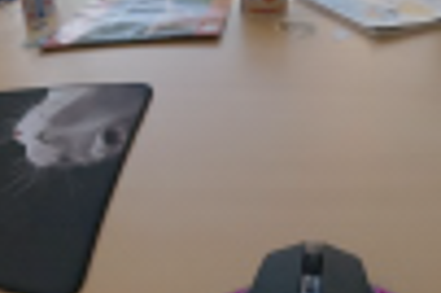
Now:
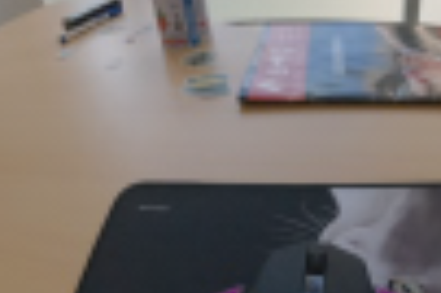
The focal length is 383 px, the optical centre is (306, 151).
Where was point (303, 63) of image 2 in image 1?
[94, 20]
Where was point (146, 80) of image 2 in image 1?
[3, 41]
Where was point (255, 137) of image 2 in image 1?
[34, 66]
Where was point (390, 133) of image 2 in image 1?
[108, 59]
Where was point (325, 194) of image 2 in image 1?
[44, 91]
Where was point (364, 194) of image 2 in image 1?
[62, 90]
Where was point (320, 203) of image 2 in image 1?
[39, 95]
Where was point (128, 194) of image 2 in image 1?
out of view
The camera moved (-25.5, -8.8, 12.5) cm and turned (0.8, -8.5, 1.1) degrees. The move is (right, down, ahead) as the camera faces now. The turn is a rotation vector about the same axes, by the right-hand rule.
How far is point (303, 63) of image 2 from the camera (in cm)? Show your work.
In image 1: (94, 20)
Lens distortion: too large to triangulate
Estimated depth: about 42.3 cm
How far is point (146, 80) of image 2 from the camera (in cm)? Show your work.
In image 1: (3, 41)
Lens distortion: too large to triangulate
Estimated depth: about 42.3 cm
